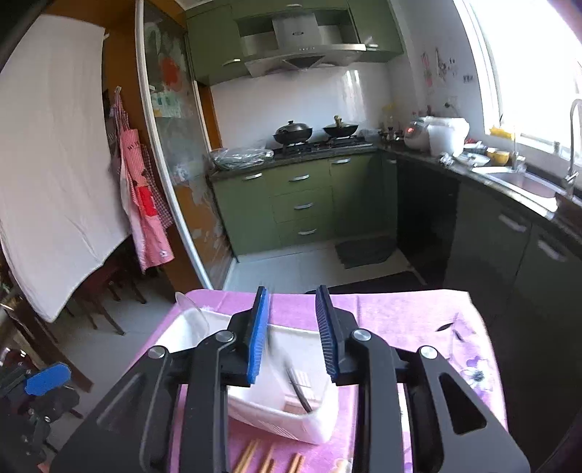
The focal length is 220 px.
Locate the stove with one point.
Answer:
[316, 140]

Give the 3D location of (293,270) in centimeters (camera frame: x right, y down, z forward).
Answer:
(3.4, 22.9, 170.5)

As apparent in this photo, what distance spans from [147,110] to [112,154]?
353 millimetres

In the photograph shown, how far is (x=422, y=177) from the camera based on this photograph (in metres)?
0.988

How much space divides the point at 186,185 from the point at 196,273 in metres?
0.537

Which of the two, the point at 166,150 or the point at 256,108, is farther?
the point at 256,108

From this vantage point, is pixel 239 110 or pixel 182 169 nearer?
pixel 182 169

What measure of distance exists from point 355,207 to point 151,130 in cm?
148.4

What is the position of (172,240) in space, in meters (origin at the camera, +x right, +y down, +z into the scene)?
(-0.660, 0.001, 1.145)

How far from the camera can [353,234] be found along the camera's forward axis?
180.9 cm

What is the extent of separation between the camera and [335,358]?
0.073m

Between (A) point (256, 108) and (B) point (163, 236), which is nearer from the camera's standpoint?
(B) point (163, 236)

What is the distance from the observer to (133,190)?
3.060 ft

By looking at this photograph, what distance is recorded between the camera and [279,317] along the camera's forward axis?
368 mm

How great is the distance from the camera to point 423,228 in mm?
1095

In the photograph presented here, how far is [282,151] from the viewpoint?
1733 millimetres

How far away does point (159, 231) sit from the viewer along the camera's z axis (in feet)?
3.488

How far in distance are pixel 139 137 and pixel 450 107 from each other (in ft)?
6.515
